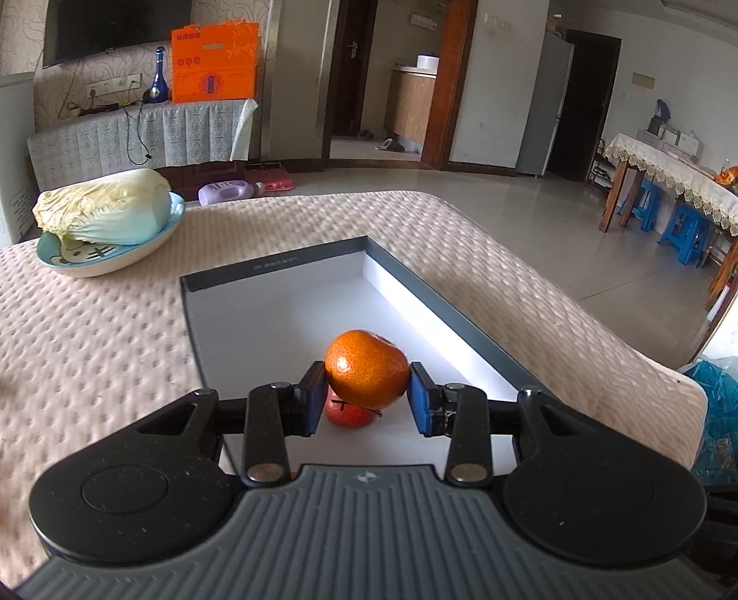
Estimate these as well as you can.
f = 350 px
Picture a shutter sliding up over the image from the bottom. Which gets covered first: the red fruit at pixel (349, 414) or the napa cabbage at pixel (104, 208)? the red fruit
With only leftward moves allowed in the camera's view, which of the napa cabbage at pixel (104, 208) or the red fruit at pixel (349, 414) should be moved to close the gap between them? the red fruit
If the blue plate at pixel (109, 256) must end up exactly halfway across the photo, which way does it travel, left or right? right
